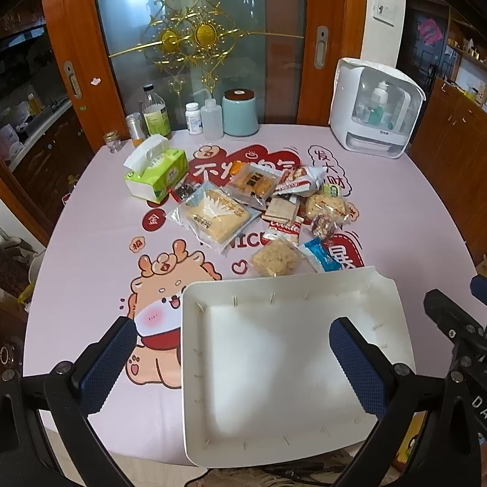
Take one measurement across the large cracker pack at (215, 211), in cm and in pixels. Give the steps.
Real size ≈ 10.7 cm
Edges: (197, 237), (228, 194)
Size in pixels = √((228 − 197)² + (237 − 194)²) = 53 px
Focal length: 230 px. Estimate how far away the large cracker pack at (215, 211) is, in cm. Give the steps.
Depth = focal length × real size ÷ size in pixels = 230 × 10.7 ÷ 53 = 46.4 cm
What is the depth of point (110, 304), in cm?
38.2
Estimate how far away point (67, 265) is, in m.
0.431
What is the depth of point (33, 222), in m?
0.972
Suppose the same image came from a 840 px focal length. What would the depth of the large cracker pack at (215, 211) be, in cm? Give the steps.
Depth = focal length × real size ÷ size in pixels = 840 × 10.7 ÷ 53 = 169.6 cm
